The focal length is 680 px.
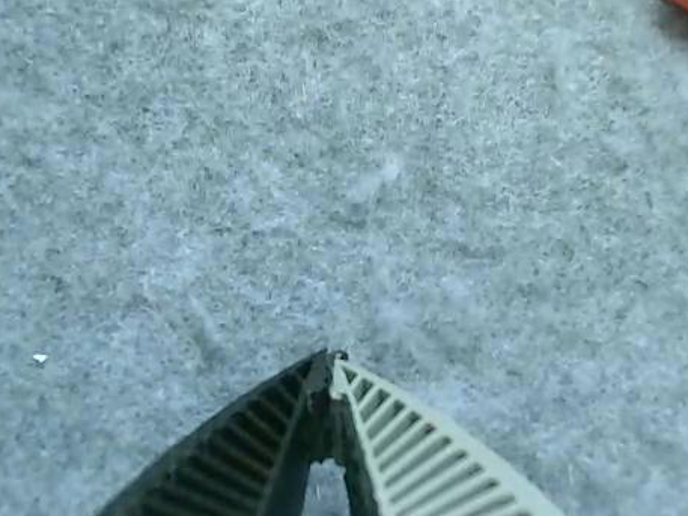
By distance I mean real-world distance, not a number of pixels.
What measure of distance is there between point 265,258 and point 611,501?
0.324 feet

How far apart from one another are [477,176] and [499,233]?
0.016m

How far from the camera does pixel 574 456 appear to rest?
15.4 cm

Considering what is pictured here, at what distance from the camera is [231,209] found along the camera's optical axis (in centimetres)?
17.1

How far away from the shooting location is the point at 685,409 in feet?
0.509

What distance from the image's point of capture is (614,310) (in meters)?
0.162

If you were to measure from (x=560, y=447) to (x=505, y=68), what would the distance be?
0.097m

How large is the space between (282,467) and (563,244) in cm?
9.7

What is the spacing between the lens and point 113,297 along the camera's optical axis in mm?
167

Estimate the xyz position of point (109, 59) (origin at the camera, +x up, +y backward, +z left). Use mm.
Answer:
(52, -182, 61)

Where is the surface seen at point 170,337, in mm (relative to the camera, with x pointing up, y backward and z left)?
(-19, -164, 41)

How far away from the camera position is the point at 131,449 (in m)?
0.158

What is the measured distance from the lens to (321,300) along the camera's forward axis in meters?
0.165

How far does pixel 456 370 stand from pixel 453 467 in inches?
2.58

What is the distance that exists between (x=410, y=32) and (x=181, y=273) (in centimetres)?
8.7

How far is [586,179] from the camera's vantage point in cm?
17.0

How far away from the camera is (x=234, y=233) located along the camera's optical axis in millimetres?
169

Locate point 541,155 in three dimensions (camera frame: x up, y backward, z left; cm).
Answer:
(2.6, -17.2, -5.1)
